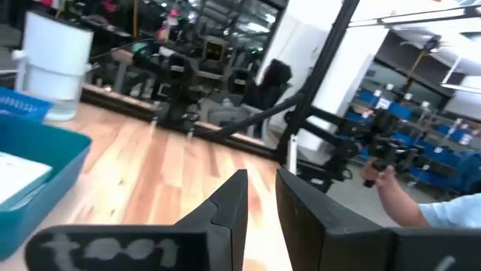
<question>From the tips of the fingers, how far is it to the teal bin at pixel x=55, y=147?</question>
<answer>Looks like 0.375 m.</answer>
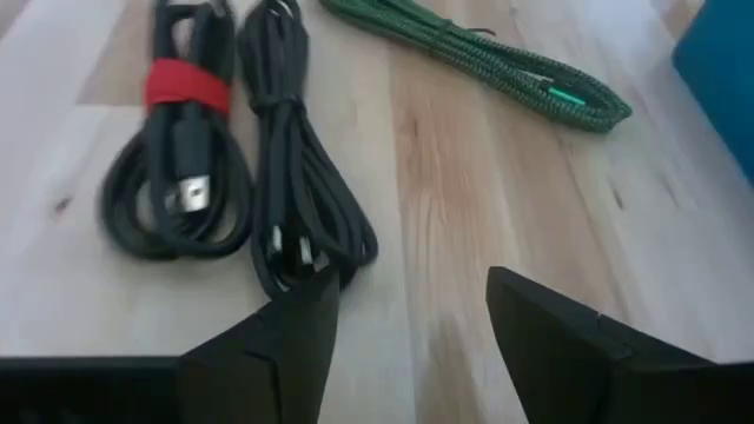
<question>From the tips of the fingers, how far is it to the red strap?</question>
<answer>Looks like 0.107 m.</answer>
